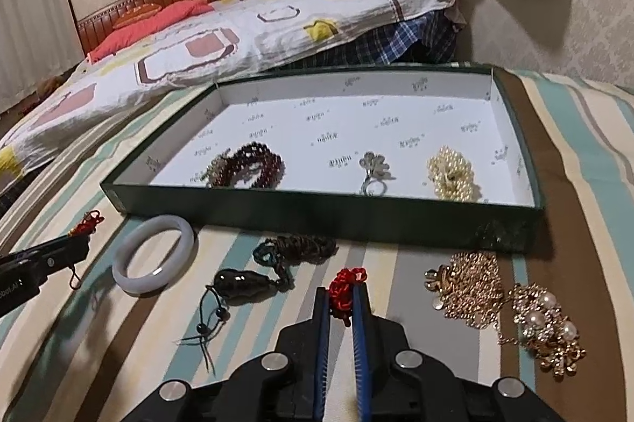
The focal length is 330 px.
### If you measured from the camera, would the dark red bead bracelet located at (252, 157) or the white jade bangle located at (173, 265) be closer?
When the dark red bead bracelet located at (252, 157) and the white jade bangle located at (173, 265) are compared by distance to the camera, the closer is the white jade bangle.

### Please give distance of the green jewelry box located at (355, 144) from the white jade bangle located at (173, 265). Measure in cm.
The 3D distance between the green jewelry box located at (355, 144) and the white jade bangle located at (173, 265) comes to 17.1 centimetres.

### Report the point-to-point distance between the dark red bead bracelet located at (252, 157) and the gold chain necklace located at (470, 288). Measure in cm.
The gold chain necklace located at (470, 288) lies at a distance from the dark red bead bracelet located at (252, 157) of about 19.4 centimetres.

